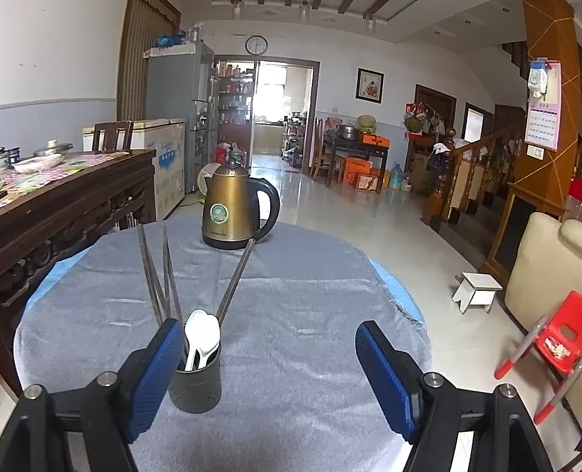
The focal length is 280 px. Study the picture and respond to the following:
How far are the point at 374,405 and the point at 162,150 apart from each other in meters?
2.287

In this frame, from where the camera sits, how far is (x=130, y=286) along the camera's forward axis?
1.722 ft

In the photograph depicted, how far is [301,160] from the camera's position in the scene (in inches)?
194.93

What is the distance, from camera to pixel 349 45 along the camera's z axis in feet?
13.159

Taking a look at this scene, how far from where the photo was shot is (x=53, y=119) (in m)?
1.288

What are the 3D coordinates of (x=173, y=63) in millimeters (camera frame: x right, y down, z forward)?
(-1245, -1932, 2491)

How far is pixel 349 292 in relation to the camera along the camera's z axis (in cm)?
62.3

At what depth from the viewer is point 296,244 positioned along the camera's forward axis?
0.819 m

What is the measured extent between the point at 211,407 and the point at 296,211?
2700mm

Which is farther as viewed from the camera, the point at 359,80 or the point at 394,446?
the point at 359,80

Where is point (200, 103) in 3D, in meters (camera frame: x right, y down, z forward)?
(-1.051, -1.607, 2.976)

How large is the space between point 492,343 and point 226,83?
4971 mm

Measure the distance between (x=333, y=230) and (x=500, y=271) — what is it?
5.157 feet

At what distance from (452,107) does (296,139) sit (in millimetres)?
3260

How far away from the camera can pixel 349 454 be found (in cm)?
27.3

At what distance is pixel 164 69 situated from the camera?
250.5 cm

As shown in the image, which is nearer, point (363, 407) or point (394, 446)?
point (394, 446)

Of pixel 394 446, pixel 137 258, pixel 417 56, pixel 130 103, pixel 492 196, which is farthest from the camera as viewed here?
pixel 417 56

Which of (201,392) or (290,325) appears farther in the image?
(290,325)

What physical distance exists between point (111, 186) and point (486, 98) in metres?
6.555

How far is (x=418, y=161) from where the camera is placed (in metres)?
4.664

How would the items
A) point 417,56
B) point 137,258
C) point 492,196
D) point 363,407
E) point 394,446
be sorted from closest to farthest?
point 394,446, point 363,407, point 137,258, point 492,196, point 417,56

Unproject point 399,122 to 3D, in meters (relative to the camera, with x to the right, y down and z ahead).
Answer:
(2.026, -2.085, 4.628)
